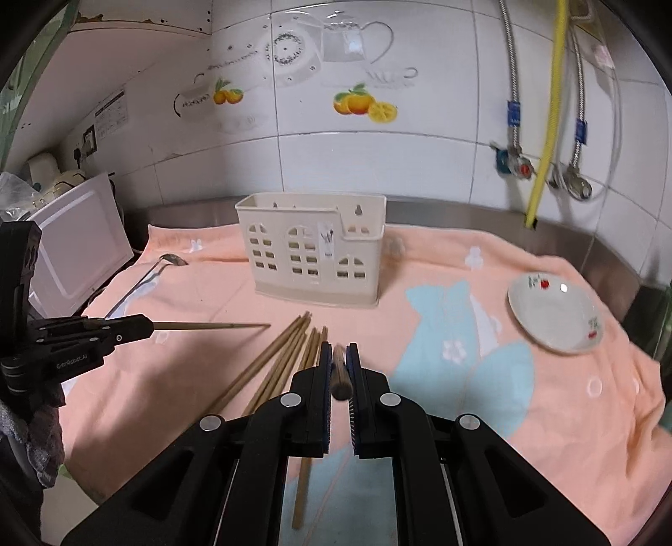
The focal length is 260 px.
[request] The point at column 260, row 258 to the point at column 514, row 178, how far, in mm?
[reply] About 438mm
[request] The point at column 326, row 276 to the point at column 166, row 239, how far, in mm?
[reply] About 435mm
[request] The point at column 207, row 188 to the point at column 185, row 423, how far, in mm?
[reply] About 444mm
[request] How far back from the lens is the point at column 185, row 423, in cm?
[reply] About 21.6cm
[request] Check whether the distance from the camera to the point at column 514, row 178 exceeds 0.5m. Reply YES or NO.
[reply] NO
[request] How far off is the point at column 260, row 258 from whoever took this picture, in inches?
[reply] About 14.0in
